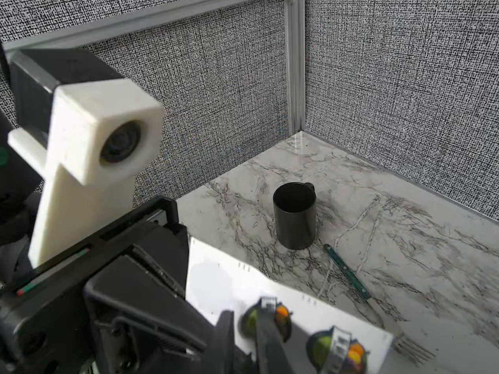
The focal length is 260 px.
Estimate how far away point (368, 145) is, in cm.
73.8
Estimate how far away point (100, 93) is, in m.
0.09
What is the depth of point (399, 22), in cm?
55.7
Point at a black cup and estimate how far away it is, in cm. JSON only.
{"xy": [295, 198], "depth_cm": 54.5}
